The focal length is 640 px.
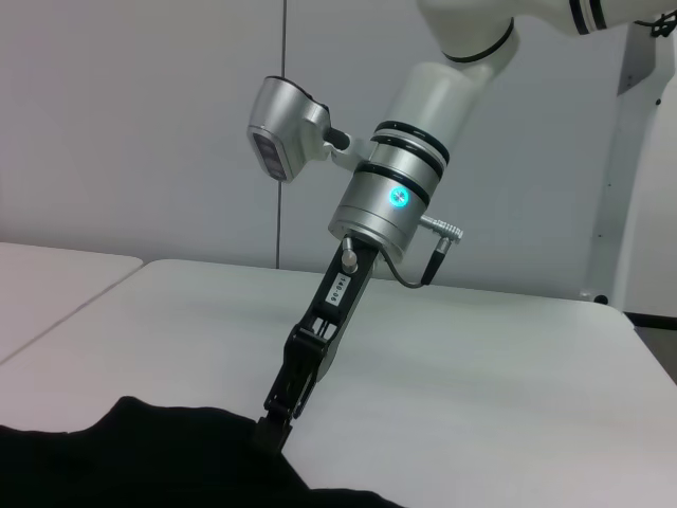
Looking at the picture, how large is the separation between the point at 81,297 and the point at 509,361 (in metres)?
0.446

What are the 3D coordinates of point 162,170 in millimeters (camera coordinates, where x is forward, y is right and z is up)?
(825, -216, 111)

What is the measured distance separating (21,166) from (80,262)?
161 mm

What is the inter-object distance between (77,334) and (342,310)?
1.068ft

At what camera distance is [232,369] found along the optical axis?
0.559m

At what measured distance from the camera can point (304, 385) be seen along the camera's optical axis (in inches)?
15.45

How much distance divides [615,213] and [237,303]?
154.9 cm

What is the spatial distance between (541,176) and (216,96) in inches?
15.89

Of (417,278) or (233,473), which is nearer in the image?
(233,473)

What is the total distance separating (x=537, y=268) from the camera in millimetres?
807

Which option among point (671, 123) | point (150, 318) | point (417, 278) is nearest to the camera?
point (150, 318)

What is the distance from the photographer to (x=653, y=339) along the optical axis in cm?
221.9

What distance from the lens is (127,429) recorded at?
17.95 inches

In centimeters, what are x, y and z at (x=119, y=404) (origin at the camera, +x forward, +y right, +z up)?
(49.0, -16.0, -11.1)

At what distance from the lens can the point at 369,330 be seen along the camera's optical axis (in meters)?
0.656

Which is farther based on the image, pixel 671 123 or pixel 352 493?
pixel 671 123

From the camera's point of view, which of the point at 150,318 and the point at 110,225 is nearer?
the point at 150,318

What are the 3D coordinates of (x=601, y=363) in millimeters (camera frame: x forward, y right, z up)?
(609, 253, -99)

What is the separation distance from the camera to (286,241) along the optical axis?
2.735ft

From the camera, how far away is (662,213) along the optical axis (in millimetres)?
2139

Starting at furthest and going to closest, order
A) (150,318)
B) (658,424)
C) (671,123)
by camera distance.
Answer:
1. (671,123)
2. (150,318)
3. (658,424)

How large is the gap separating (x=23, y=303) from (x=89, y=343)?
5.11 inches

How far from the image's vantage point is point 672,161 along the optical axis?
2.091 meters
